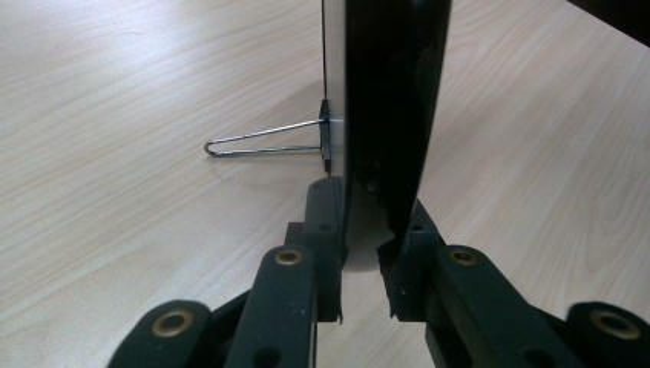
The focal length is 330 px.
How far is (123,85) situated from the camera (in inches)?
8.44

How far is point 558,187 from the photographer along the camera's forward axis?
0.237 metres

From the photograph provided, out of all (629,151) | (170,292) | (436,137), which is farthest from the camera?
(629,151)

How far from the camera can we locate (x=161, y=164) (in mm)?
190

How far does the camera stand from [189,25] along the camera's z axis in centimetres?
25.6

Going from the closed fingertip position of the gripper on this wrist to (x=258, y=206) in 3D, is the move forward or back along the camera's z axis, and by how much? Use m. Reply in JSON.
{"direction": "forward", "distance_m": 0.074}

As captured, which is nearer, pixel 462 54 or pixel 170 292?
pixel 170 292

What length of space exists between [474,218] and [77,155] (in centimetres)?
23.7

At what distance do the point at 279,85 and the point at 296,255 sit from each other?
0.622 feet

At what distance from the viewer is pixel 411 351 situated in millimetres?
162

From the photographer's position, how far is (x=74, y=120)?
0.639ft

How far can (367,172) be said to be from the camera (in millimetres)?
62

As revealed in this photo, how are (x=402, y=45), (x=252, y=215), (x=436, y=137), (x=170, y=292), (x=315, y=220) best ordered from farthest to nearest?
(x=436, y=137), (x=252, y=215), (x=170, y=292), (x=315, y=220), (x=402, y=45)

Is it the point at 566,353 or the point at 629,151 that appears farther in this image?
the point at 629,151

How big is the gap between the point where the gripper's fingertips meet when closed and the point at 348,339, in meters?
0.082

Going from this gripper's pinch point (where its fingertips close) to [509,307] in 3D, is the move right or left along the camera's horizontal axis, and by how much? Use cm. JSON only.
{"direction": "right", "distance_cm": 2.3}

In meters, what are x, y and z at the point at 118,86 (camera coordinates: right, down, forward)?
(-0.133, -0.063, 0.213)

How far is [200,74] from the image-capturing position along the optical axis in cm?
23.1

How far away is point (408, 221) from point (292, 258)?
0.026 meters

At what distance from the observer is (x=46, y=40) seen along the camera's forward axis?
0.730 feet

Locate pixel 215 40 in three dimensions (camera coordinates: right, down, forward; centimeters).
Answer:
(-8.3, -10.9, 25.2)

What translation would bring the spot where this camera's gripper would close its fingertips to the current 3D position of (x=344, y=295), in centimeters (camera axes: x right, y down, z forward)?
(0.0, 4.9, 5.7)

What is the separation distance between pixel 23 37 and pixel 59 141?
96mm

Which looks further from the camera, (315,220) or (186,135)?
(186,135)

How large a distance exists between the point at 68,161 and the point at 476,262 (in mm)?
207

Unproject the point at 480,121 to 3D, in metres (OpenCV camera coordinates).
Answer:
(0.121, -0.049, 0.258)

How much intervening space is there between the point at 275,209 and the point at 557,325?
0.147m
